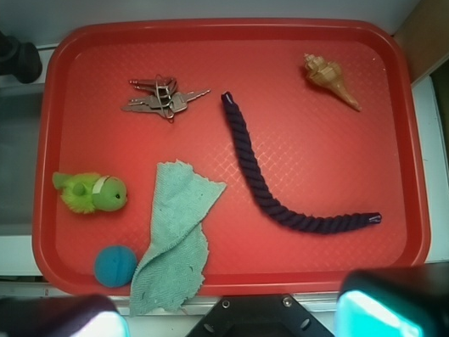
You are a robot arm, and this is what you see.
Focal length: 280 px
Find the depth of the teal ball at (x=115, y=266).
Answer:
Around 25.6 cm
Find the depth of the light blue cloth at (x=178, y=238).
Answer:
Around 27.7 cm
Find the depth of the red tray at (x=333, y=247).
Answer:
Around 28.4 cm
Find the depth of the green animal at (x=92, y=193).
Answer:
Around 25.9 cm
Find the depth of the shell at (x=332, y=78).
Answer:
Around 28.7 cm
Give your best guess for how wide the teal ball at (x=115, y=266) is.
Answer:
Around 3.8 cm
